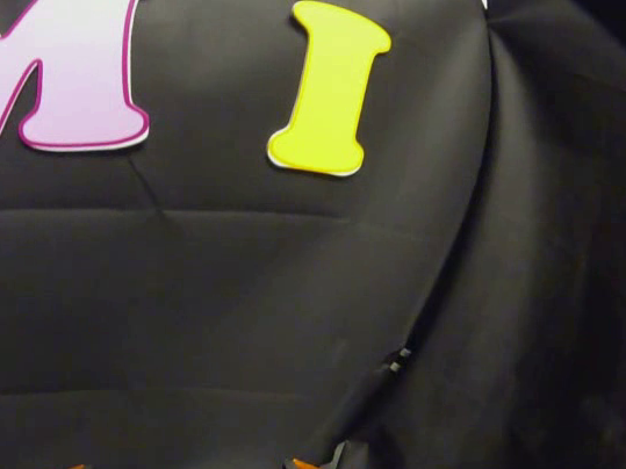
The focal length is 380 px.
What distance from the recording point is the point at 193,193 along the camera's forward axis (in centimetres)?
48.6

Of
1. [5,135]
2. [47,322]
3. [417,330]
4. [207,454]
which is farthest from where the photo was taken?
[417,330]

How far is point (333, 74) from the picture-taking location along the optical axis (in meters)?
0.541

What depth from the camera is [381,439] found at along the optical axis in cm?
78.1

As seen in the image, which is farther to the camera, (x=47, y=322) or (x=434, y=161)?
(x=434, y=161)

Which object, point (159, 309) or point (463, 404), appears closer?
point (159, 309)

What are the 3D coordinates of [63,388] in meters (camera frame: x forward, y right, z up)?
(0.442, -0.375, -0.262)

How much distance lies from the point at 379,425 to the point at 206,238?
0.658 m

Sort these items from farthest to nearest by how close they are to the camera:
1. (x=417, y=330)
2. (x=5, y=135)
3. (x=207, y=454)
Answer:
(x=417, y=330) → (x=207, y=454) → (x=5, y=135)

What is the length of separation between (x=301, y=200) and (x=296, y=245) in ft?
0.261

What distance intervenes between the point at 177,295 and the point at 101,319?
0.117 metres

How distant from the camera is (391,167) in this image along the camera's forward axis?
2.087 feet

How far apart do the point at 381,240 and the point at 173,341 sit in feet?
1.307

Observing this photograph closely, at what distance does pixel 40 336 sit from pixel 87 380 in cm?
11.6

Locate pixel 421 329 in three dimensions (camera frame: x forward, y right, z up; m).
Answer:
(0.774, 0.240, -0.212)

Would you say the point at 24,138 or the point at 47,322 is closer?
the point at 24,138

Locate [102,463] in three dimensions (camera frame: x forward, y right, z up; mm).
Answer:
(502, -371, -486)

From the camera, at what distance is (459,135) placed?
0.684 metres

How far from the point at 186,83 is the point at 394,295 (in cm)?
54.3

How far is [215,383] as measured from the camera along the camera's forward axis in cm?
57.5

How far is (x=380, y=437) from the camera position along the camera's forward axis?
2.575 feet

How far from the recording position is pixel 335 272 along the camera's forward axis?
633 mm

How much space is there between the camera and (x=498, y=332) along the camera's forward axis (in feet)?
2.120
